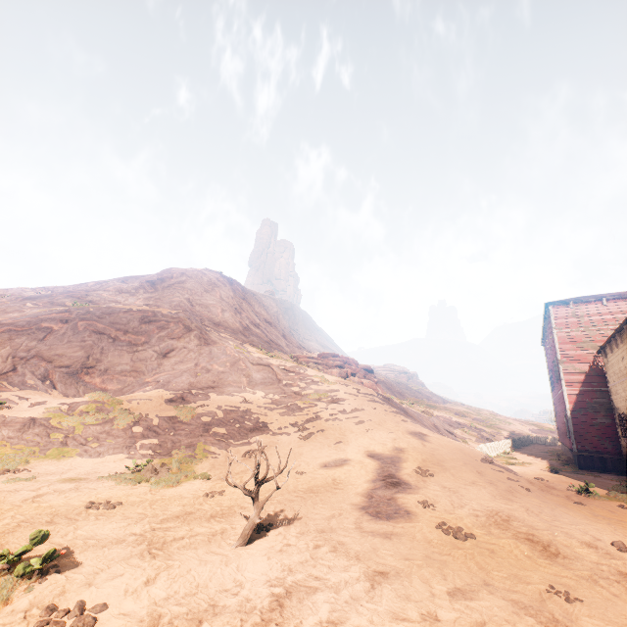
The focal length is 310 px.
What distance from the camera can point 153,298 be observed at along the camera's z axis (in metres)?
37.3

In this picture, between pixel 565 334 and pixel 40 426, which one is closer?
pixel 40 426

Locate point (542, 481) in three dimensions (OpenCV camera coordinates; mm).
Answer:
(11094, 8148, 15203)

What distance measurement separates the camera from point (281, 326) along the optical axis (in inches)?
2532

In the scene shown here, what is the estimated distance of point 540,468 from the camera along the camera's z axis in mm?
19344

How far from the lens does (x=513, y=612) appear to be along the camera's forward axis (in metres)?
4.59

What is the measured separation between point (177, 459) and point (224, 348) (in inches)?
539

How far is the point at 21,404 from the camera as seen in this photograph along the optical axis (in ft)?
51.2

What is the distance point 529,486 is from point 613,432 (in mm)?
12441

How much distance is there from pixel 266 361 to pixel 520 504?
19.2 meters

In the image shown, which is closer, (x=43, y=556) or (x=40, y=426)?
(x=43, y=556)

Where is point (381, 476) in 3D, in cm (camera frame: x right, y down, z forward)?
(240, 575, 1105)

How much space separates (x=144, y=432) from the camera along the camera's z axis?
47.8 feet

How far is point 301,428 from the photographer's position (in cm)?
1609

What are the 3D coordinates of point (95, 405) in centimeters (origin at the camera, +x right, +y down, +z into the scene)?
(-1109, 466, 1595)

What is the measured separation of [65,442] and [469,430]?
36.0 metres

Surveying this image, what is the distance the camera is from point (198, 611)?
13.8 ft

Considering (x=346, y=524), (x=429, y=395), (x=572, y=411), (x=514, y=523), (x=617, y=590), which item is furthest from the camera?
(x=429, y=395)

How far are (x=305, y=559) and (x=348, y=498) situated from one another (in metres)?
3.87

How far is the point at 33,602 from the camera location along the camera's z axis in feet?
13.9

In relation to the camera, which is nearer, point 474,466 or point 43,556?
point 43,556

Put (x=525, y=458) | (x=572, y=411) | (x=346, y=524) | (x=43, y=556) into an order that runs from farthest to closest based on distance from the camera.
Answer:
(x=525, y=458) > (x=572, y=411) > (x=346, y=524) > (x=43, y=556)

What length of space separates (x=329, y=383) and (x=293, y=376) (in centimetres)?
285
